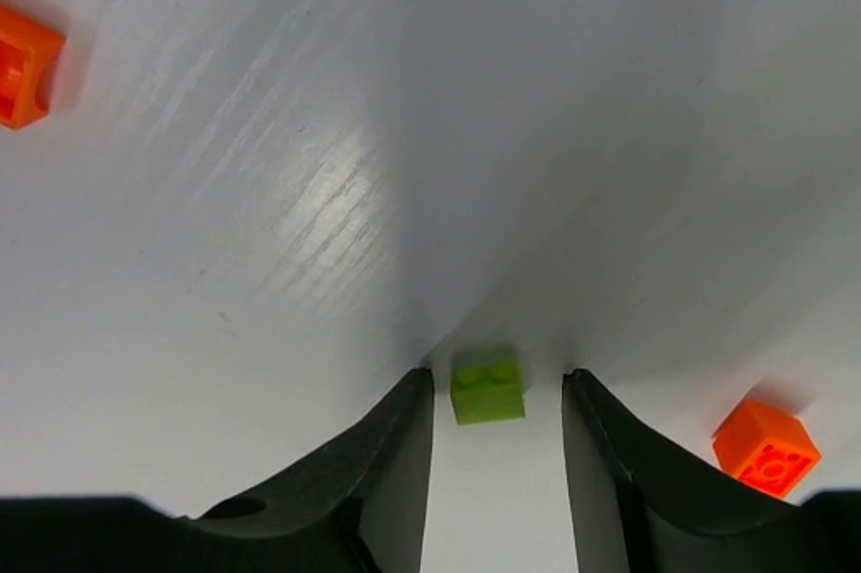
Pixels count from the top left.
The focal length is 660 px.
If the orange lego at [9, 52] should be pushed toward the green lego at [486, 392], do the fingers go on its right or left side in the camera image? left
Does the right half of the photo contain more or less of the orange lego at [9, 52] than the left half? less
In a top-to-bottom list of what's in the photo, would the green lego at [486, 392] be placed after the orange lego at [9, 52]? yes
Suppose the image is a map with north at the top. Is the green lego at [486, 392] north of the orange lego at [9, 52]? no
